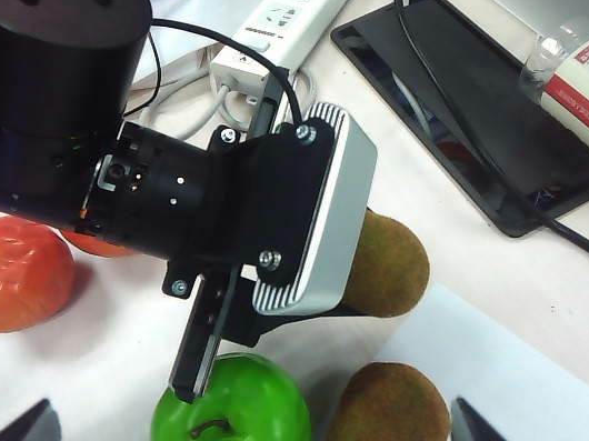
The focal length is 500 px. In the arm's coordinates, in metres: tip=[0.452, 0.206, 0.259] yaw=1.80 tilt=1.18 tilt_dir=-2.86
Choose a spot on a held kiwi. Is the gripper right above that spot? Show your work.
Held kiwi: pixel (388, 259)
Spot straight below the gripper: below the image
Error right in the image ≈ 0.034 m
Error up in the image ≈ 0.099 m
Image right, in the arm's axes = (cos(yaw), sin(yaw)) = (cos(1.80), sin(1.80)) = (-0.227, 0.974)
Image up, in the arm's axes = (-sin(yaw), cos(yaw)) = (-0.974, -0.227)
Move = error right · image right + error up · image up = 0.034 · (-0.227, 0.974) + 0.099 · (-0.974, -0.227) = (-0.104, 0.011) m
Target = tip + move = (0.452, 0.206) + (-0.104, 0.011) = (0.348, 0.217) m
Length of the move = √((-0.104)² + 0.011²) = 0.105 m
Lined up (within 0.02 m)? 0.105 ≥ 0.02, so no
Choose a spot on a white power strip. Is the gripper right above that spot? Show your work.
White power strip: pixel (293, 6)
Spot straight below the gripper: below the image
Error right in the image ≈ -0.026 m
Error up in the image ≈ 0.386 m
Image right, in the arm's axes = (cos(yaw), sin(yaw)) = (cos(1.80), sin(1.80)) = (-0.227, 0.974)
Image up, in the arm's axes = (-sin(yaw), cos(yaw)) = (-0.974, -0.227)
Move = error right · image right + error up · image up = -0.026 · (-0.227, 0.974) + 0.386 · (-0.974, -0.227) = (-0.370, -0.113) m
Target = tip + move = (0.452, 0.206) + (-0.370, -0.113) = (0.082, 0.093) m
Length of the move = √((-0.370)² + (-0.113)²) = 0.387 m
Lined up (within 0.02 m)? 0.387 ≥ 0.02, so no
